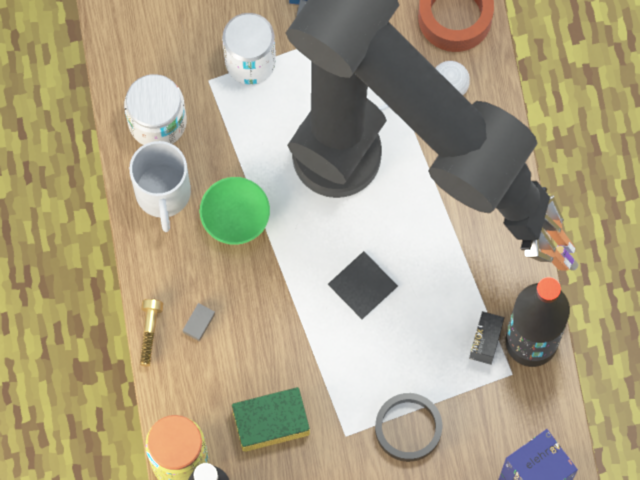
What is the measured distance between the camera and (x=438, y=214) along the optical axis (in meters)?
3.776

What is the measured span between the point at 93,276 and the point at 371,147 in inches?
39.73

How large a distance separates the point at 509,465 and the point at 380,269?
1.346 feet

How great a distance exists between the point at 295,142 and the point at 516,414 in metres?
0.496

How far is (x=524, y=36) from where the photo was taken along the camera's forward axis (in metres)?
4.752

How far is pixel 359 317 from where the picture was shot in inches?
147.03

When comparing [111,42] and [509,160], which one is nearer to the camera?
[509,160]

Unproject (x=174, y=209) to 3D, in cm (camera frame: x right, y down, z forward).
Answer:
(-20.9, -4.4, 375.4)

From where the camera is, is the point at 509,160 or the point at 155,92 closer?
the point at 509,160

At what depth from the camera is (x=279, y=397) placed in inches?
144.28

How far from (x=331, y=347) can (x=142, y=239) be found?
1.037ft

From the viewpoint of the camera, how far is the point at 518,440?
12.101 feet

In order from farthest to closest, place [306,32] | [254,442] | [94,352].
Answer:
[94,352] > [254,442] > [306,32]

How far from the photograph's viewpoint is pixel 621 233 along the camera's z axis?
4.652m

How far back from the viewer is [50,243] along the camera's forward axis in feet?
15.259

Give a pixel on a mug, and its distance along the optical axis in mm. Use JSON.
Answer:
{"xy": [160, 180], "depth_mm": 3788}

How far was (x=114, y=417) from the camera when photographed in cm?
456.6

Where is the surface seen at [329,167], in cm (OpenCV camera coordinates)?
(1.3, -10.2, 366.2)

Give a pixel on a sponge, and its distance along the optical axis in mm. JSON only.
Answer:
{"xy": [271, 419], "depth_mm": 3656}
